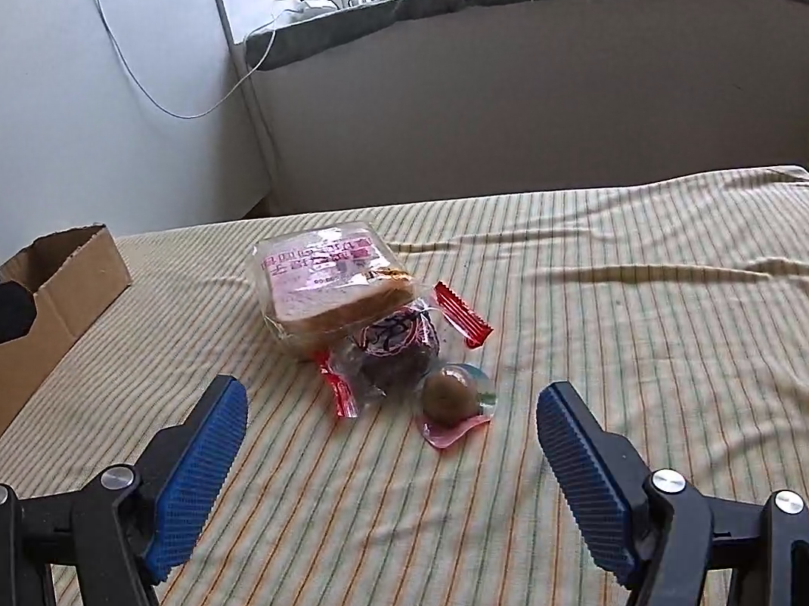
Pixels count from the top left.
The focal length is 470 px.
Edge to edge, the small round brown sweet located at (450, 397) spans 2.6 centimeters.
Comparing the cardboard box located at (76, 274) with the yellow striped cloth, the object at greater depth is the cardboard box.
